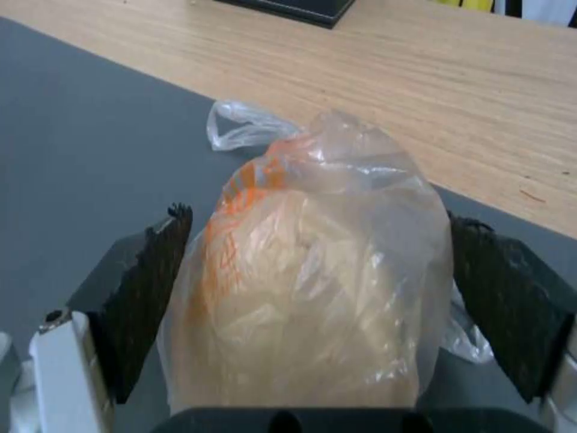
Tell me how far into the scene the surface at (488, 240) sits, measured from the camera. 9.2 cm
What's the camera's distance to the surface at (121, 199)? 15.4 cm
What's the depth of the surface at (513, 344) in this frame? 8.1 cm
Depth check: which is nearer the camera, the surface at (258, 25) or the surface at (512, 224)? The surface at (512, 224)
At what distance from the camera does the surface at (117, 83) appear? 22.0 cm
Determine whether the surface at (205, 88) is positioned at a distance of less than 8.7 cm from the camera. No
